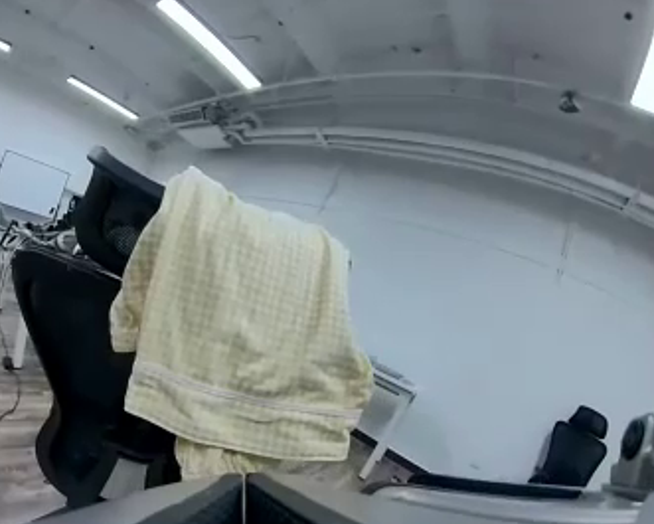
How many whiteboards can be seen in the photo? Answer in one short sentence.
There is one whiteboard in view.

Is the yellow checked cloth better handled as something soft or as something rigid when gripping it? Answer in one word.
Soft

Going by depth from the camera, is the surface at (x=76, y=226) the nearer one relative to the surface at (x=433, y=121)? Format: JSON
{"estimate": true}

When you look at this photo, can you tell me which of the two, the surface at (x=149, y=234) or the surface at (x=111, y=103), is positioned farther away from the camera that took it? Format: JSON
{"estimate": "surface at (x=111, y=103)"}

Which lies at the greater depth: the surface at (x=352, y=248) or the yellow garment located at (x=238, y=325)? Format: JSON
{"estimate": "surface at (x=352, y=248)"}

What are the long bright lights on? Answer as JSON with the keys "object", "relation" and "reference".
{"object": "long bright lights", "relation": "on", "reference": "ceiling"}

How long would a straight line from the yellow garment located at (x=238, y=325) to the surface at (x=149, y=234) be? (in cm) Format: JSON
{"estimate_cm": 8.7}

